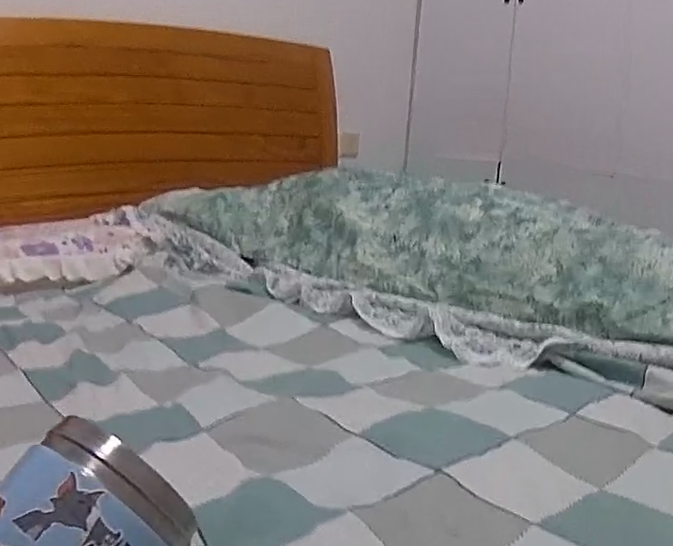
### Which object, the wooden headboard at pixel column 34, row 123 or the spot at pixel column 298, row 169, has more distance to the camera?
the spot at pixel column 298, row 169

### In this image, is the spot at pixel column 610, row 233 over 200 cm away from the camera?
no

### what is distance of the cup at pixel column 90, row 507 to the camera
23.9 cm

### Depth reading at the green duvet at pixel column 654, row 294?
85.1 cm

